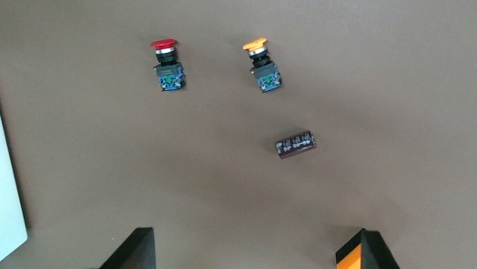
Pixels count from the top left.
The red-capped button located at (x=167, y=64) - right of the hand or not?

No.

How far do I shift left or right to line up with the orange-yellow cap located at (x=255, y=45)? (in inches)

Just about 1.2in to the left.

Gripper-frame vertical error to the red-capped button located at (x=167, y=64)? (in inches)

The gripper should go 3.4in up.

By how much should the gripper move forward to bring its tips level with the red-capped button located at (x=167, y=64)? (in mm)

Around 399mm forward.

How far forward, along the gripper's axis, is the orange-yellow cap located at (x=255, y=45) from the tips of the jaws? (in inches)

Something like 14.9in.

